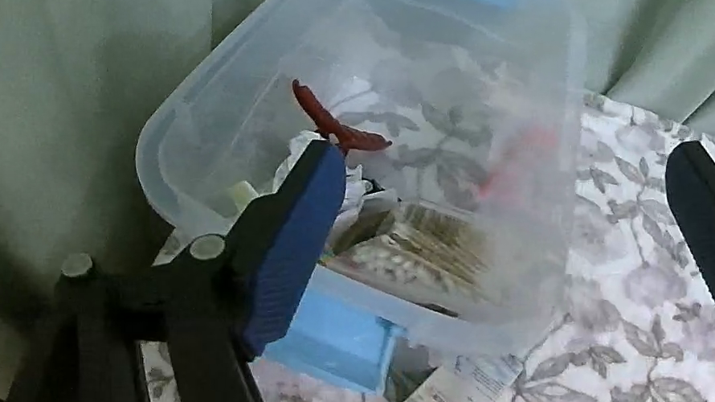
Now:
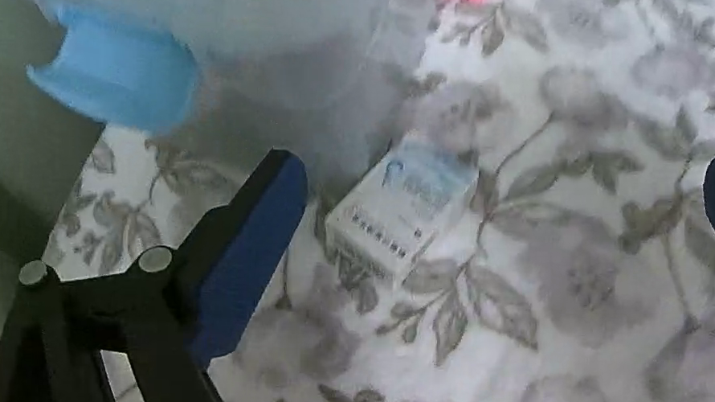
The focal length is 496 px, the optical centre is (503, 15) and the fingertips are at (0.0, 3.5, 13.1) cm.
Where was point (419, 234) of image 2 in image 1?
out of view
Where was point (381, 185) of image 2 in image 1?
[453, 373]
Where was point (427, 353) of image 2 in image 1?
out of view
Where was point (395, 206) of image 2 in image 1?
[465, 389]
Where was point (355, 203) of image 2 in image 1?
[433, 385]
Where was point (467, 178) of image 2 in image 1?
[515, 371]
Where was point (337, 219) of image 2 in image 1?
[419, 396]
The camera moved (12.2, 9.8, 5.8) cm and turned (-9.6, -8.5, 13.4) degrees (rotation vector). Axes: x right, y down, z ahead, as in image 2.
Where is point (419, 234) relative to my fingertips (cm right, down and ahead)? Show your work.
Same point in image 1: out of view, so can't triangulate
Depth by eye ≈ 22.8 cm
Right of the camera ≈ -4.2 cm
Down from the camera ≈ 10.9 cm
From the fingertips = (right, down, depth) − fingertips = (-4.2, 10.9, 22.8) − (0.0, 3.5, 13.1) = (-4.2, 7.4, 9.7) cm
Would closing now pinch that exact spot? no
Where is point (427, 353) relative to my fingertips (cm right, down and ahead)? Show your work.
Same point in image 1: out of view, so can't triangulate
Depth by eye ≈ 20.0 cm
Right of the camera ≈ -3.7 cm
Down from the camera ≈ 16.6 cm
From the fingertips = (right, down, depth) − fingertips = (-3.7, 16.6, 20.0) − (0.0, 3.5, 13.1) = (-3.7, 13.1, 6.9) cm
Would closing now pinch that exact spot? no
